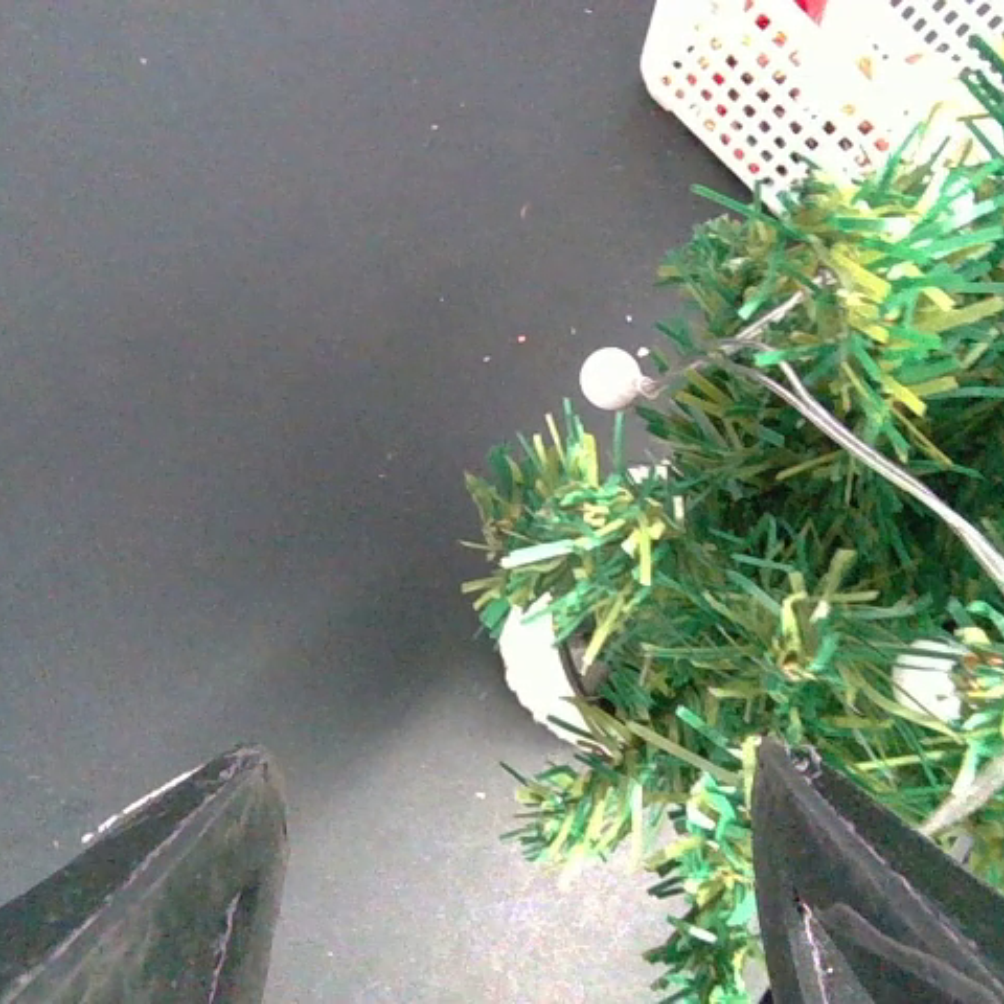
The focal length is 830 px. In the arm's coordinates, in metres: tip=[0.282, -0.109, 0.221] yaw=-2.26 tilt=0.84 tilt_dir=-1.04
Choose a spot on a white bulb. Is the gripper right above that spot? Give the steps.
White bulb: at (611, 375)
Where the gripper would land: (307, 785)
Offset right in the picture ≈ 0.051 m
Offset up in the picture ≈ 0.100 m
Picture right, in the arm's axes = (cos(yaw), sin(yaw)) = (cos(-2.26), sin(-2.26)) = (-0.636, -0.772)
Picture up, in the arm's axes = (-sin(yaw), cos(yaw)) = (0.772, -0.636)
Move = offset right * picture right + offset up * picture up = 0.051 * (-0.636, -0.772) + 0.100 * (0.772, -0.636) = (0.045, -0.103) m
New position = tip + move = (0.282, -0.109) + (0.045, -0.103) = (0.327, -0.212) m
Distance to move = sqrt(0.045^2 + (-0.103)^2) = 0.112 m
Lined up (within 0.02 m)? 0.112 >= 0.02, so no
